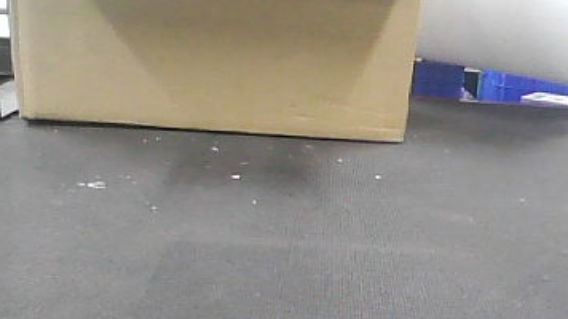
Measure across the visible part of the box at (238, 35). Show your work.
Actual size ≈ 43.6 cm
Edge pixels: (13, 35), (415, 35)
Apparent size = 415 - 13 = 402 px
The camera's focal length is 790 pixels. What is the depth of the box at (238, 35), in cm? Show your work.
Depth = focal length * actual size / apparent size = 790 * 43.6 / 402 = 85.7 cm
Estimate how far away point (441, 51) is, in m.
1.174
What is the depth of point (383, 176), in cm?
80.6
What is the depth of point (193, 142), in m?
0.870
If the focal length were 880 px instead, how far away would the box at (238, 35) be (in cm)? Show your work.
Depth = focal length * actual size / apparent size = 880 * 43.6 / 402 = 95.4 cm
